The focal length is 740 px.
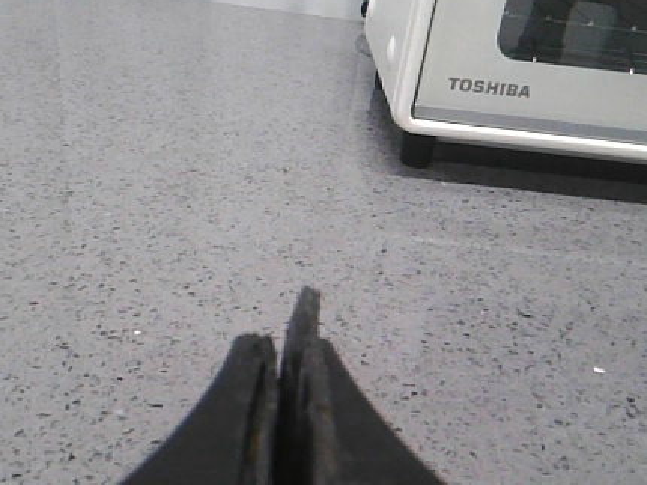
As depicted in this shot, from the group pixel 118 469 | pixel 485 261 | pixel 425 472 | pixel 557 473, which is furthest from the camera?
pixel 485 261

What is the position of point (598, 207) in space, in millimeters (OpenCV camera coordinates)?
(142, -18, 390)

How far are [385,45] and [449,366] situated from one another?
0.773ft

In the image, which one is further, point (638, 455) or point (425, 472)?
point (638, 455)

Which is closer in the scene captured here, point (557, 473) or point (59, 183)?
point (557, 473)

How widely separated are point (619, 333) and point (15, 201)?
0.817 feet

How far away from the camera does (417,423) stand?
0.731ft

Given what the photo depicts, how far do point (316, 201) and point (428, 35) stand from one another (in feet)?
0.33

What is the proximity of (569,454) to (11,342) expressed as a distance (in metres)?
0.17

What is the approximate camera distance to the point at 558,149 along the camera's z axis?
367mm

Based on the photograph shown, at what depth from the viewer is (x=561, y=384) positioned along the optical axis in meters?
0.25

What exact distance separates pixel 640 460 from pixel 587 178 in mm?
229

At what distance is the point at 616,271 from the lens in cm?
32.8

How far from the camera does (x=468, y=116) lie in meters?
0.37

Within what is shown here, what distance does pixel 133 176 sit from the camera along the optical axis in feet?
1.15

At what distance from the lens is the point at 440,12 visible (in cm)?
35.8

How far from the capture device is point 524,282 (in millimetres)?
308

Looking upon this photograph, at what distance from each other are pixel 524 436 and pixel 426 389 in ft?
0.10

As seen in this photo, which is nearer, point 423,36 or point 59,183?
point 59,183

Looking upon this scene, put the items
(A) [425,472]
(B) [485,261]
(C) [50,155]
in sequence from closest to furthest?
(A) [425,472] < (B) [485,261] < (C) [50,155]

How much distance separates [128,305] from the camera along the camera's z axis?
10.07 inches

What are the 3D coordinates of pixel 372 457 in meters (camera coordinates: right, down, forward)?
(0.005, 0.024, 0.083)

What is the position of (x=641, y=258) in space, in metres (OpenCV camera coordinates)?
(0.144, 0.007, 0.343)
